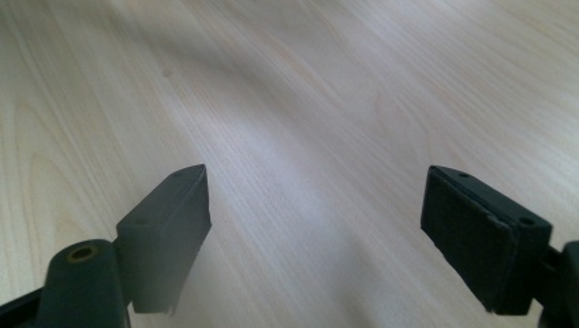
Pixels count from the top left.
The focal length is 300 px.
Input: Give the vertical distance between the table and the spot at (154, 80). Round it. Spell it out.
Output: zero inches
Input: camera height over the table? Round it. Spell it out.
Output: five inches
